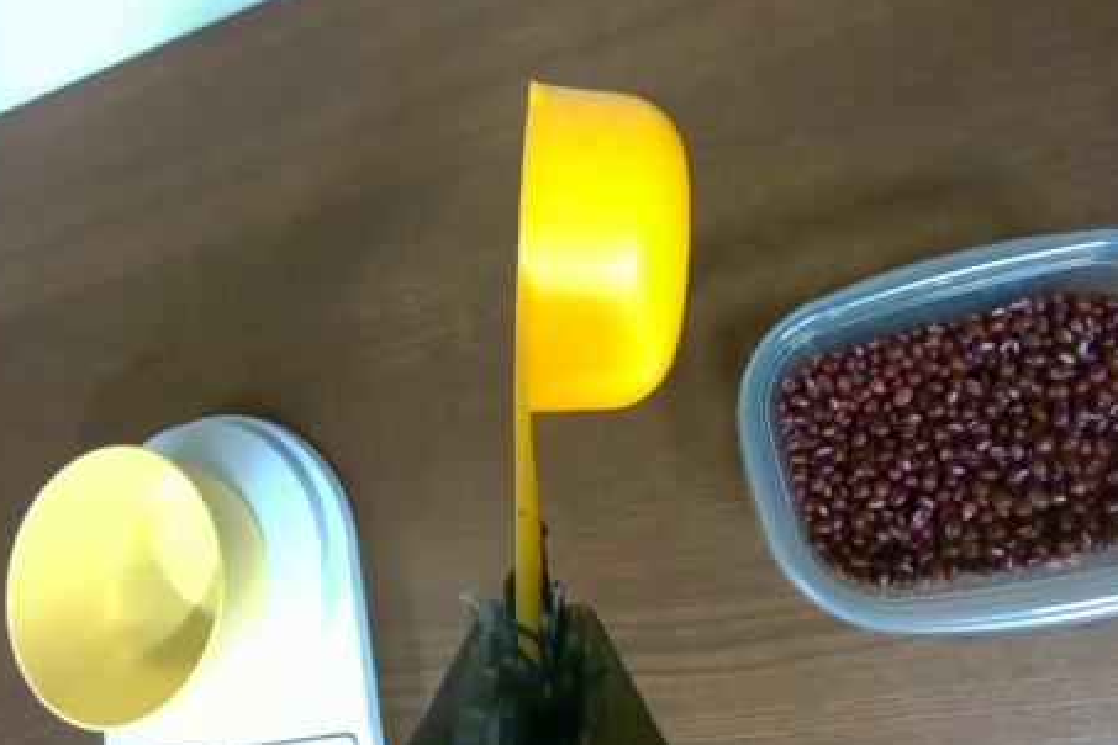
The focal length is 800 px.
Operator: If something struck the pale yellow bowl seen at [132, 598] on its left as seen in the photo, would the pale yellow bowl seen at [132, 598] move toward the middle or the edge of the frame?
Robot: the middle
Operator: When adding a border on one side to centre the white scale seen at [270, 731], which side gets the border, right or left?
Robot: left
